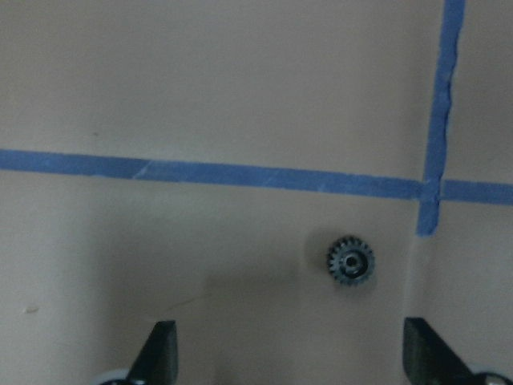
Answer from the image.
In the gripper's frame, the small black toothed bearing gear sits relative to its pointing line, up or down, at 0.026 metres up.
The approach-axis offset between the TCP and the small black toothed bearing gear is 0.020 metres.
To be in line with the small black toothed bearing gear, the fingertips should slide 0.031 metres right.
